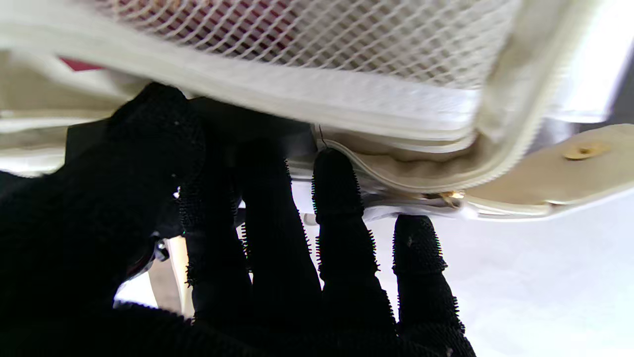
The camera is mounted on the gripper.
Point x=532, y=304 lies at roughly 37 centimeters from the camera.
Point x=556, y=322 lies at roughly 35 centimeters from the camera.
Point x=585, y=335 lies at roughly 34 centimeters from the camera.
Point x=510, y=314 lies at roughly 38 centimeters from the camera.
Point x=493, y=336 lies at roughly 40 centimeters from the camera.
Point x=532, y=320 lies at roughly 37 centimeters from the camera.
